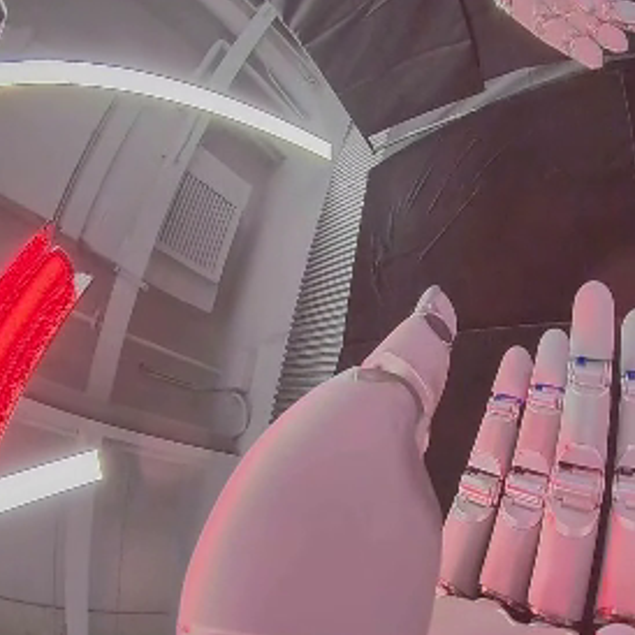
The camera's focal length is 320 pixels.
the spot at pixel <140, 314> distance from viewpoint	1.80 meters
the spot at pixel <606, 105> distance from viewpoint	0.62 meters
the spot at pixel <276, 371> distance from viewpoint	1.69 meters
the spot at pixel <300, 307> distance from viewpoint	1.73 meters
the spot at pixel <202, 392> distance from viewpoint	1.96 meters
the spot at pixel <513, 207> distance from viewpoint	0.81 meters
